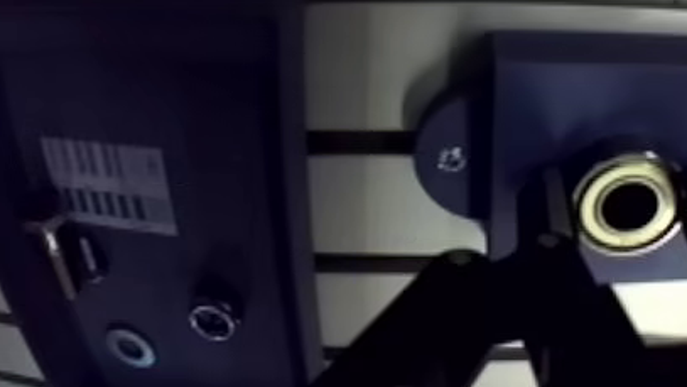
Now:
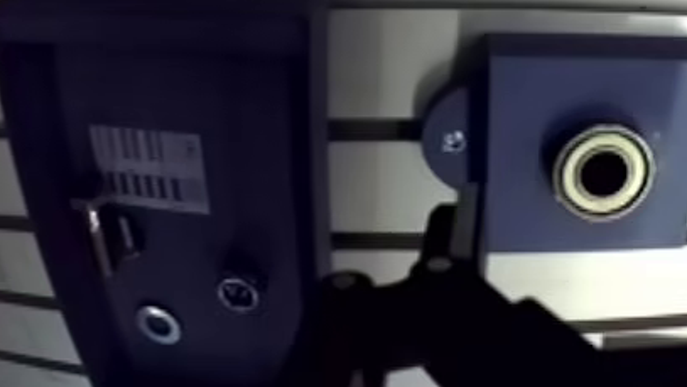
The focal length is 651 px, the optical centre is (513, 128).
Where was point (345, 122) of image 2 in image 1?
[326, 133]
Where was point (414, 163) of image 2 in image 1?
[406, 179]
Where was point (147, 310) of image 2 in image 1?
[117, 333]
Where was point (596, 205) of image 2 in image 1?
[620, 239]
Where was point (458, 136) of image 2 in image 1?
[456, 152]
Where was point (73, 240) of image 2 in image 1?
[32, 263]
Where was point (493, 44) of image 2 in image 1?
[499, 46]
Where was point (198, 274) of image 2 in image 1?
[169, 299]
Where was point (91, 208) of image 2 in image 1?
[48, 230]
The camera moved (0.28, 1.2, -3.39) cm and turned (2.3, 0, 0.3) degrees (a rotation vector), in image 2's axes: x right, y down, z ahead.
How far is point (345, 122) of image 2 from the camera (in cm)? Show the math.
Same point in image 1: (326, 133)
Lens distortion: small
Corrected for the turn = (326, 133) rotated by (-2.3, 0, -0.3) degrees = (326, 160)
Disparity in y = 160 - 122 = 38 px
Pixels from centre = 160 - 128 = 32 px
Depth = (focal length * move down - pixels from centre * move ahead) / disparity = (651 * 1.2 - 32 * (-3.39)) / 38 = (781.2 - (-108.48)) / 38 = 889.68 / 38 = 23.4 cm
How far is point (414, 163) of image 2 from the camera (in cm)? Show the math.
Same point in image 1: (406, 179)
Lens distortion: small
Corrected for the turn = (406, 179) rotated by (-2.3, 0, -0.3) degrees = (406, 206)
Disparity in y = 206 - 163 = 43 px
Pixels from centre = 206 - 128 = 78 px
Depth = (focal length * move down - pixels from centre * move ahead) / disparity = (651 * 1.2 - 78 * (-3.39)) / 43 = (781.2 - (-264.42)) / 43 = 1045.62 / 43 = 24.3 cm
